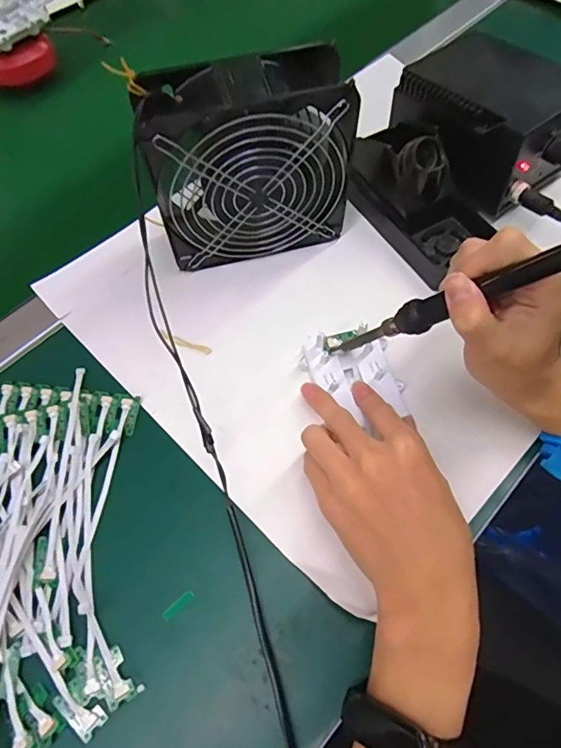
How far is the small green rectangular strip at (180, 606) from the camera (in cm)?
30.7
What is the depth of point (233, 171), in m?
0.35
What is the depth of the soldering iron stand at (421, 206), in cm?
42.9
